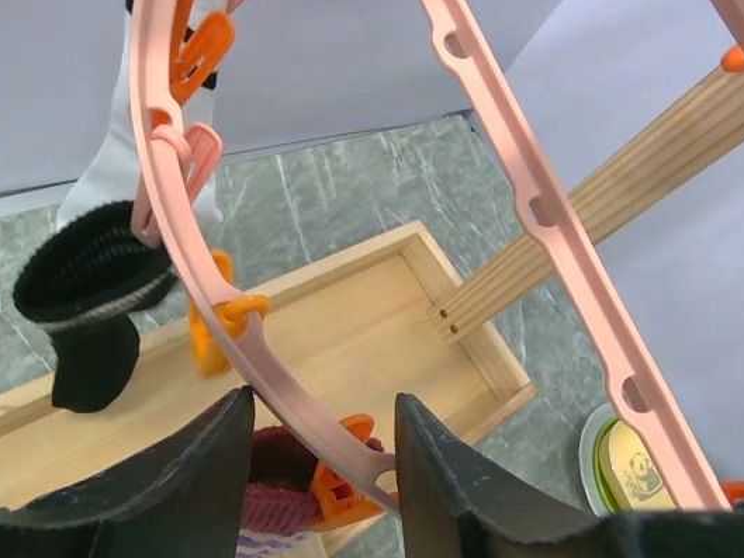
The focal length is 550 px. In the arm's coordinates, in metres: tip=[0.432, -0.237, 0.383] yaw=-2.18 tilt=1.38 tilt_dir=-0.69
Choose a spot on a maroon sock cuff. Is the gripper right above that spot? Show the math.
Maroon sock cuff: pixel (270, 503)
Where the gripper would land: (279, 444)
Offset right in the picture ≈ 0.000 m
Offset up in the picture ≈ -0.019 m
Picture right, in the arm's axes = (cos(yaw), sin(yaw)) = (cos(-2.18), sin(-2.18)) = (-0.572, -0.820)
Picture up, in the arm's axes = (-sin(yaw), cos(yaw)) = (0.820, -0.572)
Move = offset right * picture right + offset up * picture up = 0.000 * (-0.572, -0.820) + (-0.019) * (0.820, -0.572) = (-0.016, 0.011) m
Target = tip + move = (0.432, -0.237) + (-0.016, 0.011) = (0.416, -0.226) m
Length of the move = sqrt((-0.016)^2 + 0.011^2) = 0.019 m
Lined up (within 0.02 m)? 0.019 < 0.02, so yes
